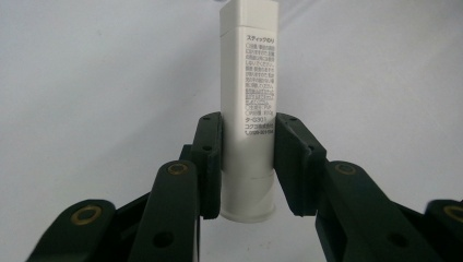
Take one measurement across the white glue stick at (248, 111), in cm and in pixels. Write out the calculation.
Actual span ≈ 2.3 cm
Endpoints: (221, 111), (275, 111)
Apparent span = 275 − 221 = 54 px
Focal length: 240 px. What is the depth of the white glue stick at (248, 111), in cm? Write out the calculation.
Distance from the camera = focal length × actual span / apparent span = 240 × 2.3 / 54 = 10.2 cm
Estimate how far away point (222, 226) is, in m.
0.17
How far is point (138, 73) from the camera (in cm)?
16.4
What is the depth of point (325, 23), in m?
0.18
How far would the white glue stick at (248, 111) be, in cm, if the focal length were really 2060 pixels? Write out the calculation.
Distance from the camera = focal length × actual span / apparent span = 2060 × 2.3 / 54 = 87.7 cm
